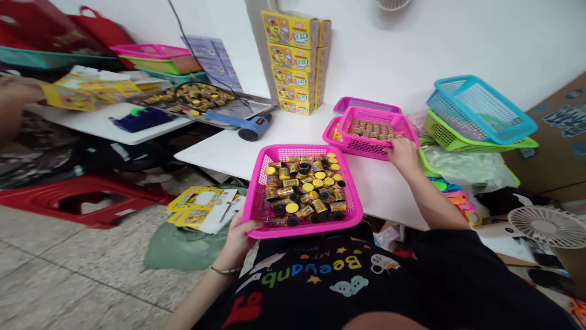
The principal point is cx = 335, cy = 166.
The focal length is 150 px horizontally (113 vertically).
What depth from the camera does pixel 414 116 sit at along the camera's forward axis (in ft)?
2.233

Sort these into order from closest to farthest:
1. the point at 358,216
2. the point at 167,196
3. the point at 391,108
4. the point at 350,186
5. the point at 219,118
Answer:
the point at 358,216
the point at 350,186
the point at 219,118
the point at 391,108
the point at 167,196

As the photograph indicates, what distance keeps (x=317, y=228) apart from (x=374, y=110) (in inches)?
26.54

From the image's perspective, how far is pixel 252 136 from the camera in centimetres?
59.6

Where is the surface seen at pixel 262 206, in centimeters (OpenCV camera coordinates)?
(-18.3, 13.4, 36.2)

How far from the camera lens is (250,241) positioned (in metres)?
0.301

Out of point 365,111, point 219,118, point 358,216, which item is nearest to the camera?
point 358,216

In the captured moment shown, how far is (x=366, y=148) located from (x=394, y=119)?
0.989ft

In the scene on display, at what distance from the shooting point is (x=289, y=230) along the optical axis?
0.309 m

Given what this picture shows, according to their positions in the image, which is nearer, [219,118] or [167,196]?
[219,118]

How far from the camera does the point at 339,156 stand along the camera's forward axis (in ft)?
1.620

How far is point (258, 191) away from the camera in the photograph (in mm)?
369

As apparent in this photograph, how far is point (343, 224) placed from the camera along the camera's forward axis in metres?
0.324

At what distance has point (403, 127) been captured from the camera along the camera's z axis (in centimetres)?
65.0

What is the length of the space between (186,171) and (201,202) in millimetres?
740

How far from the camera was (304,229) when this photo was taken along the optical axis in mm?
312

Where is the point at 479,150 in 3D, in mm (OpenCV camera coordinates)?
(523, -71, 528)

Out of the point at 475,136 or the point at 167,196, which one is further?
the point at 167,196

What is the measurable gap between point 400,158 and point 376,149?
0.107 m

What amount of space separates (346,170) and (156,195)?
1504mm

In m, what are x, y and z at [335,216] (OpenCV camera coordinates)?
(0.001, 0.177, 0.383)

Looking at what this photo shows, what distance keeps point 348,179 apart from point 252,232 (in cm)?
27.5

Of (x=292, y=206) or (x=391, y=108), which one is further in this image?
(x=391, y=108)
